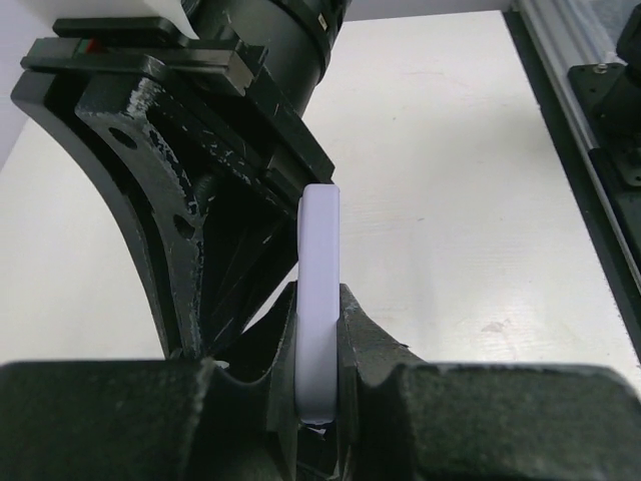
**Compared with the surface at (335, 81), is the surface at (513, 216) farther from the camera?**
No

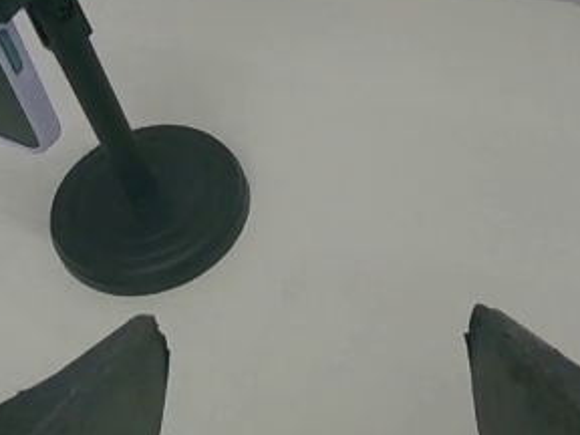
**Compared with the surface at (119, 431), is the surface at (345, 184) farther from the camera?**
Yes

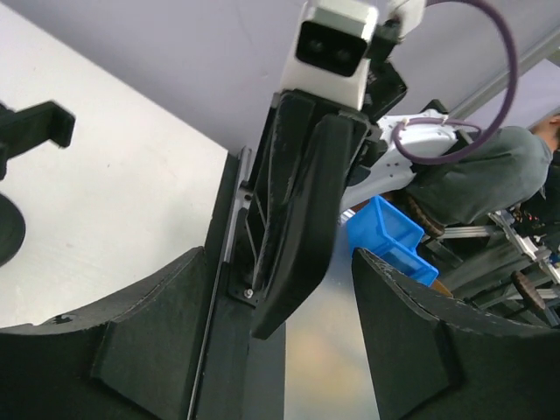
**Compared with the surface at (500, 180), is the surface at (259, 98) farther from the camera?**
No

